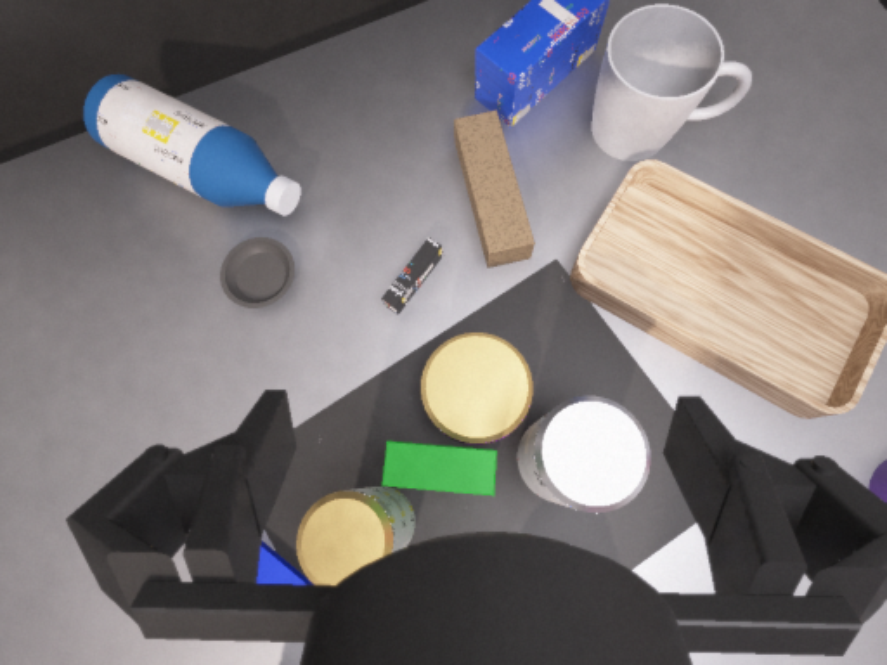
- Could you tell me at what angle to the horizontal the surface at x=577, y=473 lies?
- 0 deg
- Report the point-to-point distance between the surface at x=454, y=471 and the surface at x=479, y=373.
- 12.9 cm
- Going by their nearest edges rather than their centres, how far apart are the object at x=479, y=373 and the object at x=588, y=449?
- 0.8 cm
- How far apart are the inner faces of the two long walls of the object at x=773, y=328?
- 11.5 cm
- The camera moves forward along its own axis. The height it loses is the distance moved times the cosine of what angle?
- 15 deg
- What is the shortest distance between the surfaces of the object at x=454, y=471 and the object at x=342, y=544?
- 1.0 cm
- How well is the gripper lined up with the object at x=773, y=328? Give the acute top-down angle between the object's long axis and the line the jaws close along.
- 31 deg
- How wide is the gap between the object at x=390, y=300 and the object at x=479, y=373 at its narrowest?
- 5.0 cm
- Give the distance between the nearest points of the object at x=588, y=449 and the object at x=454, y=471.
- 2.3 cm
